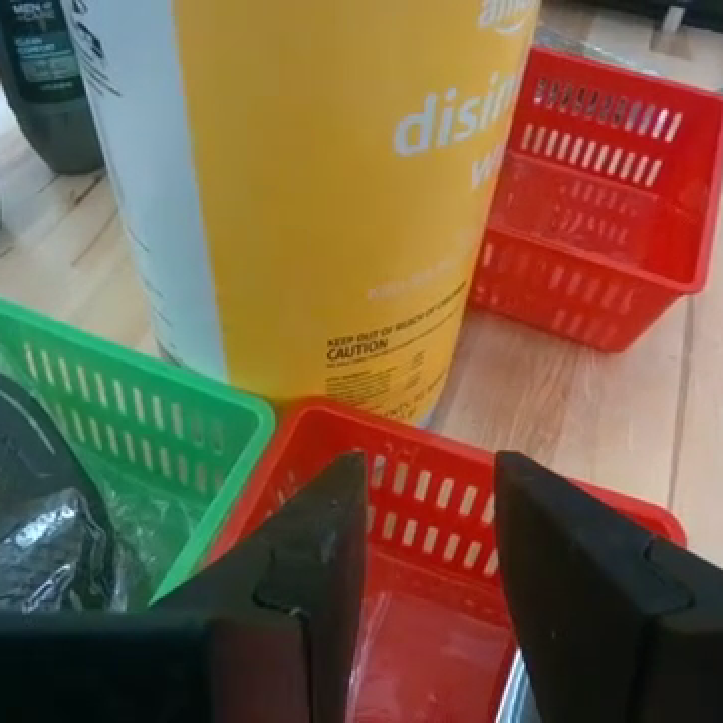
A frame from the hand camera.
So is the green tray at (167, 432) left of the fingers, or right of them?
left
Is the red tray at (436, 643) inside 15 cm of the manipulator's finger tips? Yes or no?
yes
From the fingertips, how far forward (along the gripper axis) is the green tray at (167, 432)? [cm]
9.7 cm
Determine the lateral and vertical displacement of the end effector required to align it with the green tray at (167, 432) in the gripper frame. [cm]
left: 8.0 cm and down: 3.8 cm
